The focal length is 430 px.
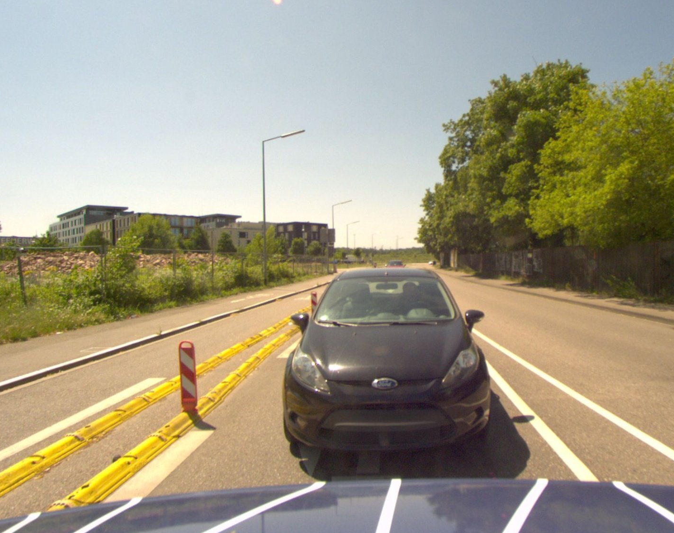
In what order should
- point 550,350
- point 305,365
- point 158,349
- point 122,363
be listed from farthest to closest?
point 158,349 → point 122,363 → point 550,350 → point 305,365

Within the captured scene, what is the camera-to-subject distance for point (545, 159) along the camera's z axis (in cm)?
1772

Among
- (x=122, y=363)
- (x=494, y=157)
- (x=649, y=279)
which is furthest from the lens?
(x=494, y=157)

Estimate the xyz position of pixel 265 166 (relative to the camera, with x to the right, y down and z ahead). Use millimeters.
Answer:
(-3752, -5651, 25167)

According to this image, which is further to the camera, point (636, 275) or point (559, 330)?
point (636, 275)

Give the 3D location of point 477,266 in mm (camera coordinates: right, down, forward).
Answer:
(14018, -54, 40855)

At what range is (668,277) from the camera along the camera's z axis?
12.9 meters

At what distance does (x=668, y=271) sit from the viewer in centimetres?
1288

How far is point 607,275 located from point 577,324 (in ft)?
25.5

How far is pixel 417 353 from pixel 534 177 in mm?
22623

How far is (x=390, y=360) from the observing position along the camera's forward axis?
347 centimetres

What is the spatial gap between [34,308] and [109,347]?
250 inches

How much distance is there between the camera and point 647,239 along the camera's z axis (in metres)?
14.1

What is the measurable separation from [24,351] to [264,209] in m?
17.0

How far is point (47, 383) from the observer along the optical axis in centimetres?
687

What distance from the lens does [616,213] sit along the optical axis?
44.1ft

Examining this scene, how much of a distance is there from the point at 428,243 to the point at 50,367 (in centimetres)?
6288

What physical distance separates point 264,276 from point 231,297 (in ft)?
21.5

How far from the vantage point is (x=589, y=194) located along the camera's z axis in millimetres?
14753

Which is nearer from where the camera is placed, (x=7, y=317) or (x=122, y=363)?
(x=122, y=363)

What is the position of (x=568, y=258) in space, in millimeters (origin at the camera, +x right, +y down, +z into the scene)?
(11459, -402, 19813)

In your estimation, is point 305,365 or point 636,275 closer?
point 305,365

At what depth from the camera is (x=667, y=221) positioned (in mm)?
13283
